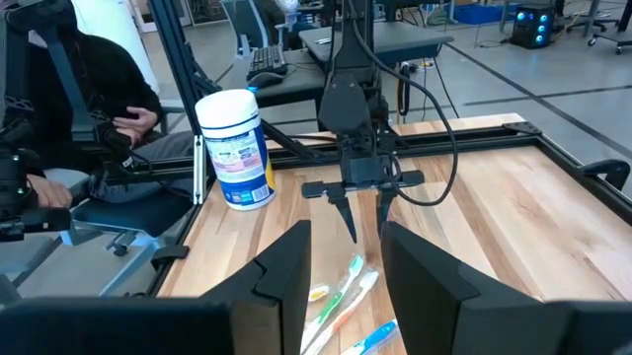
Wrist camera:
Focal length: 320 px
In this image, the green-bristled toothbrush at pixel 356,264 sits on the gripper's right.
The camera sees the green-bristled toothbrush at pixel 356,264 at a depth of forty-nine centimetres.
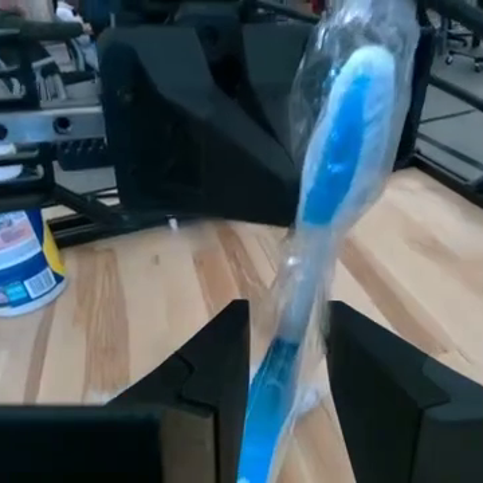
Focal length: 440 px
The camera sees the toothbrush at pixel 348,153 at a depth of eight centimetres.
